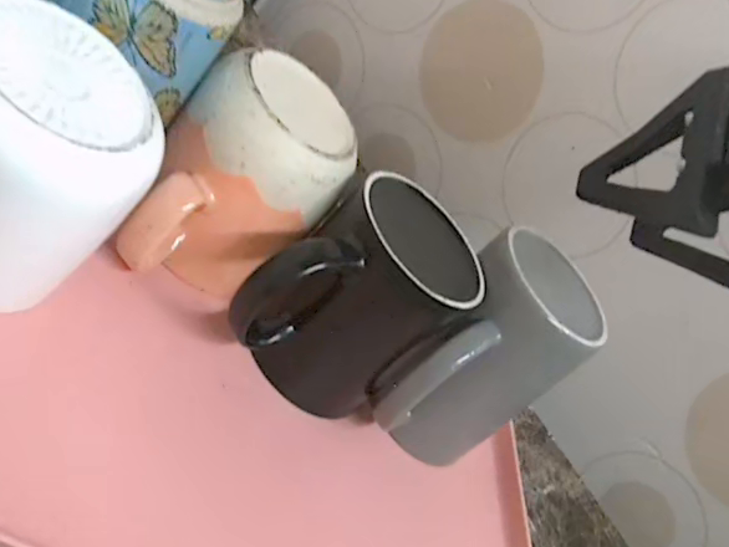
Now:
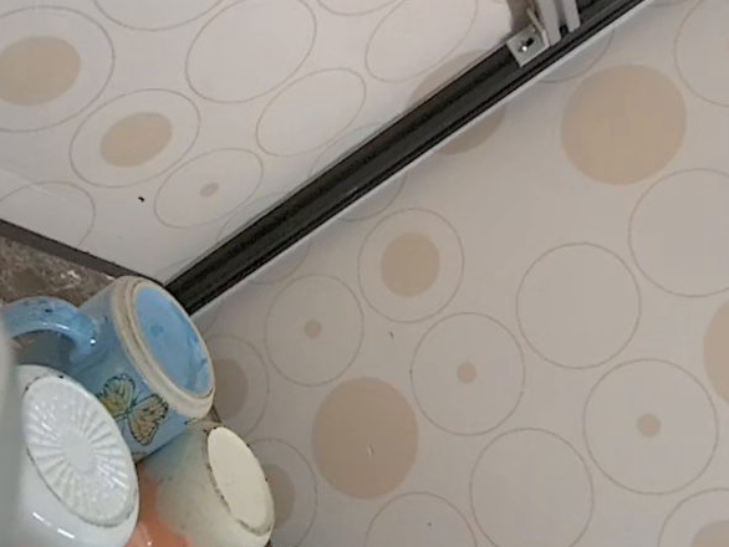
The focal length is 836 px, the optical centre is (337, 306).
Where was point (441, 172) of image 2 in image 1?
out of view
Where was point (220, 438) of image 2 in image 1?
[270, 62]
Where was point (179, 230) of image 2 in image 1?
out of view
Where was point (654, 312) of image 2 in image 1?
out of view
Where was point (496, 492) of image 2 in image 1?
[649, 87]
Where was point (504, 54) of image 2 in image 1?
out of view
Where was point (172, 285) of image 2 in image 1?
out of view
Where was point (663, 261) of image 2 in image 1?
out of view
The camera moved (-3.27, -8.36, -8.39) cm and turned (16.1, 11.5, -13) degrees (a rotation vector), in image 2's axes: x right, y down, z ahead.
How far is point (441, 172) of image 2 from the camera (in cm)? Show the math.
In image 1: out of view, so can't triangulate
Depth ≈ 79.2 cm
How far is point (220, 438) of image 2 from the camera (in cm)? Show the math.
In image 1: (270, 62)
Lens distortion: small, but non-square pixels can throw off triangulation
Depth ≈ 49.7 cm
